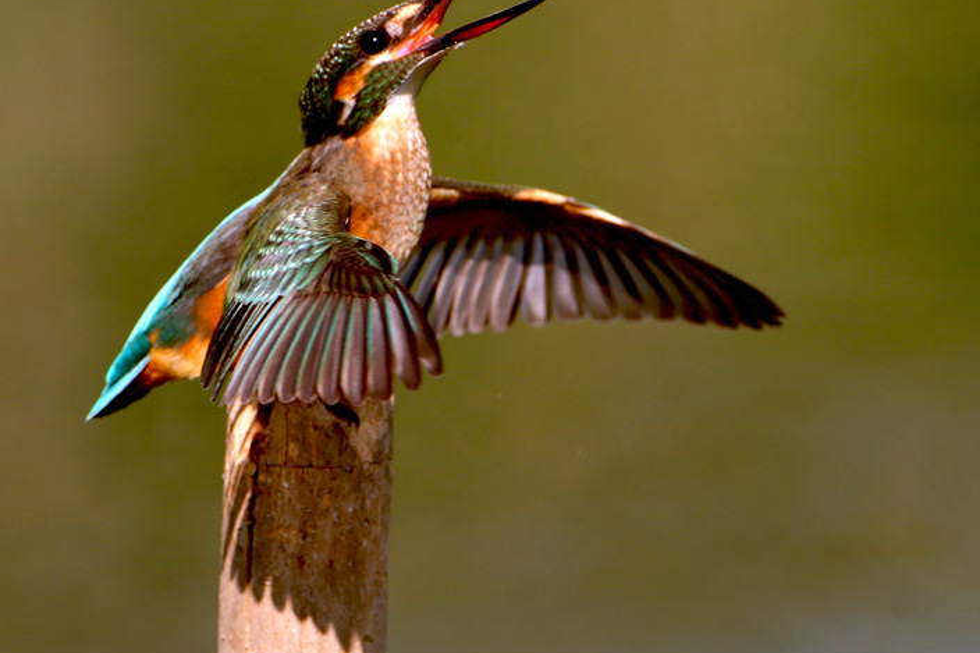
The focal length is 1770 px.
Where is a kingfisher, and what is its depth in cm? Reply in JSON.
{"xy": [394, 247], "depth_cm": 44.5}
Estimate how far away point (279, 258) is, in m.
0.404
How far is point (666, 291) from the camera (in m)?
0.507
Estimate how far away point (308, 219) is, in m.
0.412
